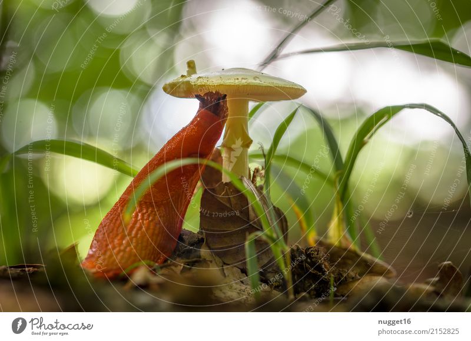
The image puts the mushroom stem @ (236, 138) at a depth of 0.29 metres.
In the real scene, the mushroom stem @ (236, 138) and the blade of grass @ (337, 166) are separated by 0.05 metres, point to point.
